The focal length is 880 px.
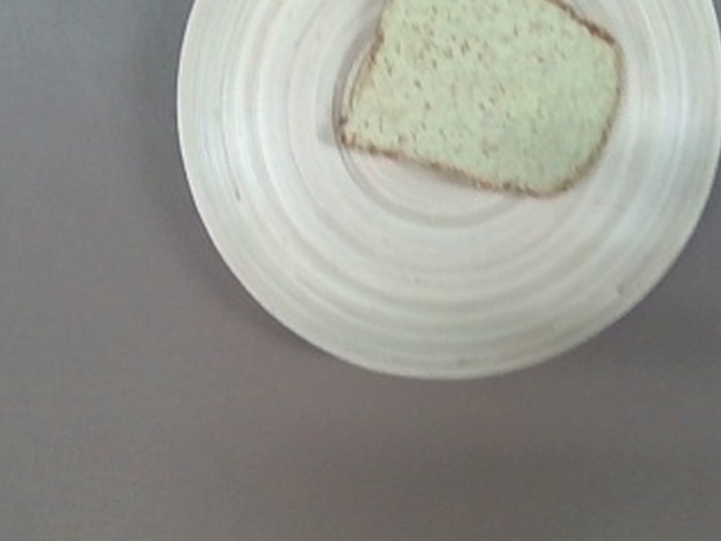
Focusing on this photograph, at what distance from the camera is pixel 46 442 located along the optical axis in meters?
0.56

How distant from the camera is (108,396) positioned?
1.817 feet

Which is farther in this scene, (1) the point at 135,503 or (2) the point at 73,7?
(1) the point at 135,503

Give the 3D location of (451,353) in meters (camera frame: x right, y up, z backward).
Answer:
(0.054, -0.050, -0.522)

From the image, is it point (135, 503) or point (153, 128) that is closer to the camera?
point (153, 128)

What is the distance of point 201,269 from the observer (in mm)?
542

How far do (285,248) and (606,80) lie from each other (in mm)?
203

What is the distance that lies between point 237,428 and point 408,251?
159 millimetres

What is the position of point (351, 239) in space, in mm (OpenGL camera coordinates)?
(-5, 18, -520)

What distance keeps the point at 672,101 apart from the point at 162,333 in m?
0.33

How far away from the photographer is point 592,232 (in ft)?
1.70

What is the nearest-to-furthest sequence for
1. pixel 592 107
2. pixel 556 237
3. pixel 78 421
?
pixel 592 107 < pixel 556 237 < pixel 78 421

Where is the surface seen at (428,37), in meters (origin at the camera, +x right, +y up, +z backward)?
(0.038, 0.127, -0.484)

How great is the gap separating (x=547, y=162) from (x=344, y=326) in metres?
0.15

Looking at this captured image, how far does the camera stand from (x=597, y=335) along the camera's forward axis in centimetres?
56.1

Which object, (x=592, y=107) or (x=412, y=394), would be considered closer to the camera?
(x=592, y=107)

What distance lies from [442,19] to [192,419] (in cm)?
28.6

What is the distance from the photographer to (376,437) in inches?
22.40

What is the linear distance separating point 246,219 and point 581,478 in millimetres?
282

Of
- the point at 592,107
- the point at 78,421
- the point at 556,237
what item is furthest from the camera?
the point at 78,421

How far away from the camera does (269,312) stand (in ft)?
1.80

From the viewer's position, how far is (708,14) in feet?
1.56

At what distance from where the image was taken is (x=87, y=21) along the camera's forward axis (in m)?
0.51
